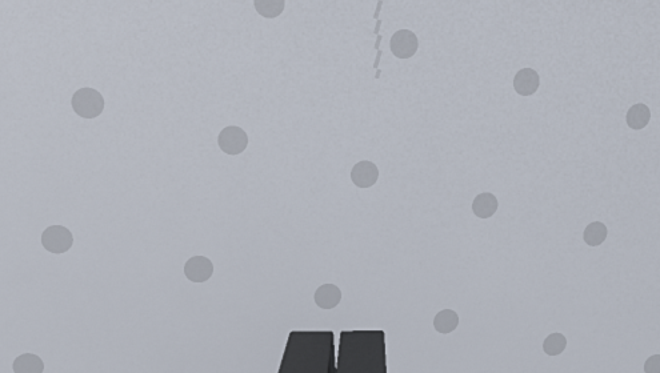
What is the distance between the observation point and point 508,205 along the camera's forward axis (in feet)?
0.423

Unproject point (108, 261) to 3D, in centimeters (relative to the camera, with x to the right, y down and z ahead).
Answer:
(-2.9, 1.0, 12.2)

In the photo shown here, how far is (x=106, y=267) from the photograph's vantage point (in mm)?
122

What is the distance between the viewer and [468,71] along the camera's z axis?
0.123 m

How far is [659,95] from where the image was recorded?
0.128 m

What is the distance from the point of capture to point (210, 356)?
0.418 feet

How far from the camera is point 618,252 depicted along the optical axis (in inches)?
5.26

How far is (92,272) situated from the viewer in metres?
0.122

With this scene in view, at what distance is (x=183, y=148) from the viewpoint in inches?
4.72

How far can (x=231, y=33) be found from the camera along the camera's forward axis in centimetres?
11.7
